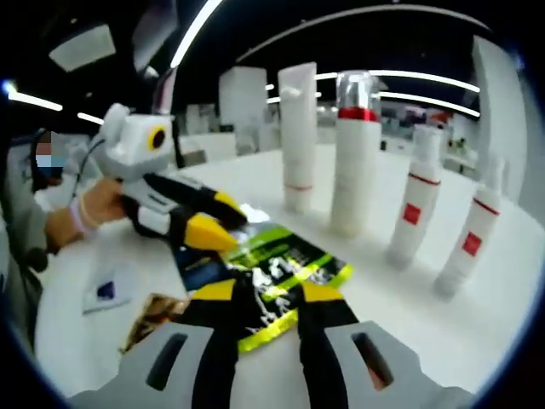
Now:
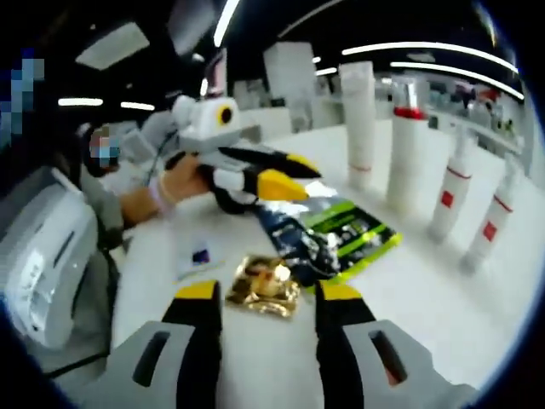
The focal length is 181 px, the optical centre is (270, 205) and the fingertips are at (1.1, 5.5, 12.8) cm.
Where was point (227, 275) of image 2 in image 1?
[129, 317]
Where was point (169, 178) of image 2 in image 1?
[89, 200]
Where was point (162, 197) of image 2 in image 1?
[83, 219]
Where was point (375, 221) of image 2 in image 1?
[316, 250]
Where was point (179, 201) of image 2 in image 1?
[101, 225]
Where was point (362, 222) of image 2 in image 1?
[299, 254]
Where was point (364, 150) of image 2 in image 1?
[302, 166]
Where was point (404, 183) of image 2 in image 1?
[353, 197]
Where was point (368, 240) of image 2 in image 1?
[308, 276]
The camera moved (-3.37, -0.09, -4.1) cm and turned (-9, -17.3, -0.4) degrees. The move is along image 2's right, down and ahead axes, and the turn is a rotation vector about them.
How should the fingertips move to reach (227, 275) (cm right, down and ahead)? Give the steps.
Match in image 1: (129, 317)
Lens distortion: too large to triangulate
Depth by eye ≈ 17.1 cm
Right of the camera ≈ -4.3 cm
Down from the camera ≈ 7.1 cm
From the fingertips = (right, down, depth) − fingertips = (-4.3, 7.1, 17.1) − (1.1, 5.5, 12.8) = (-5.4, 1.6, 4.3) cm
Would closing now pinch that exact spot? no
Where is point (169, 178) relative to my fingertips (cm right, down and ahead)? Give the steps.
Match in image 1: (89, 200)
Lens distortion: too large to triangulate
Depth by eye ≈ 24.2 cm
Right of the camera ≈ -15.2 cm
Down from the camera ≈ -4.1 cm
From the fingertips = (right, down, depth) − fingertips = (-15.2, -4.1, 24.2) − (1.1, 5.5, 12.8) = (-16.3, -9.6, 11.4) cm
Would closing now pinch that exact spot? no
